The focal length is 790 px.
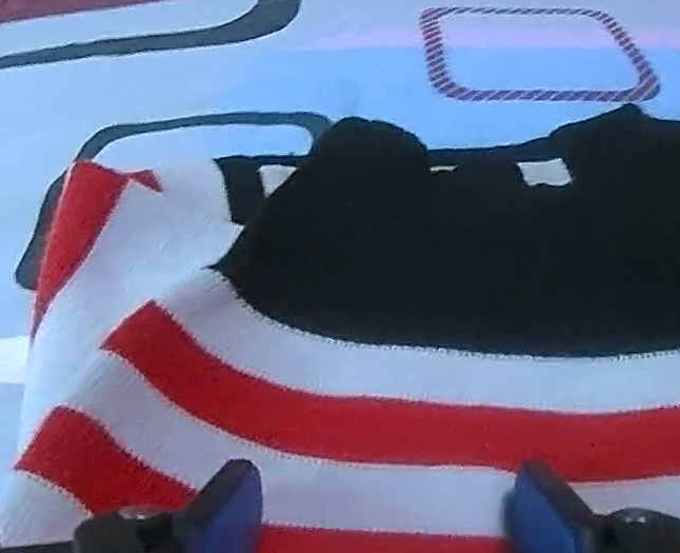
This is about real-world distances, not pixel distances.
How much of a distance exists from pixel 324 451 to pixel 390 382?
0.083ft

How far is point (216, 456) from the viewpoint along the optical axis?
0.168m

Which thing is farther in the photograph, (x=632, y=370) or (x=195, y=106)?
(x=195, y=106)

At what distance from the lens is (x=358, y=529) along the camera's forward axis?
152 mm

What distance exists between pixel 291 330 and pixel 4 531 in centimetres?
9.0

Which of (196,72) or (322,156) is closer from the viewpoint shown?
(322,156)

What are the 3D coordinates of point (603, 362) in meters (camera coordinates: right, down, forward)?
(0.064, 0.021, 0.184)

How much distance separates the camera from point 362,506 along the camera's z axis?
0.516 ft

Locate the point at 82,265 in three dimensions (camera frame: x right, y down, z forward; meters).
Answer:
(-0.075, -0.003, 0.220)

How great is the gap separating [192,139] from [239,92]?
4.4 centimetres

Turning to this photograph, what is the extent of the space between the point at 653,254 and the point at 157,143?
0.653 ft

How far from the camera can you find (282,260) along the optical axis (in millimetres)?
213

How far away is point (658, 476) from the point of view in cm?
15.2

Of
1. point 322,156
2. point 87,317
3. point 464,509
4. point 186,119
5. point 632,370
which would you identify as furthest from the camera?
point 186,119

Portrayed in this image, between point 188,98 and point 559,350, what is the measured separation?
0.727ft

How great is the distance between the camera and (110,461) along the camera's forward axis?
0.155 m

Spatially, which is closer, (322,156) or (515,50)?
(322,156)

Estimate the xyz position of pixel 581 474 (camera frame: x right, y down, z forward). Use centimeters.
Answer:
(5.1, 4.2, 15.7)

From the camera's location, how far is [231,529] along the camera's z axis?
0.121 metres

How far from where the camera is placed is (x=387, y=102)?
32.9 cm

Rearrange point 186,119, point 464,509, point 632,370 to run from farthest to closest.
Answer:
point 186,119
point 632,370
point 464,509

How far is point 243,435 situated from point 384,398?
1.33 inches

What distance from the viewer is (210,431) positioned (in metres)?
0.172
